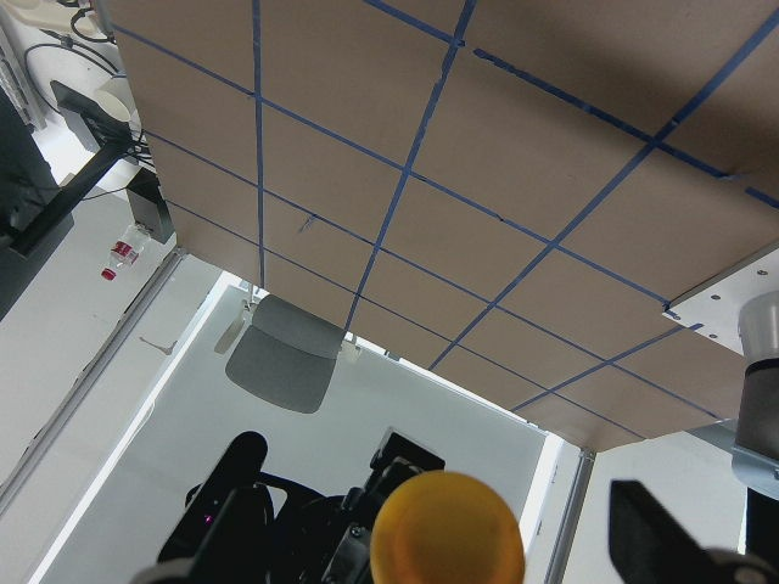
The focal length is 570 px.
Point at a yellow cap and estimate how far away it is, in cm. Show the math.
Position in the image: (444, 529)
Edge pixels: (374, 527), (517, 527)
Apparent size = 517 - 374 = 143 px
Real size: about 4.7 cm
Depth = focal length * real size / apparent size = 570 * 4.7 / 143 = 18.7 cm
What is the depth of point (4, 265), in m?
1.149
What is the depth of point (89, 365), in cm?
125.8
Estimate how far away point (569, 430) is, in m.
1.416
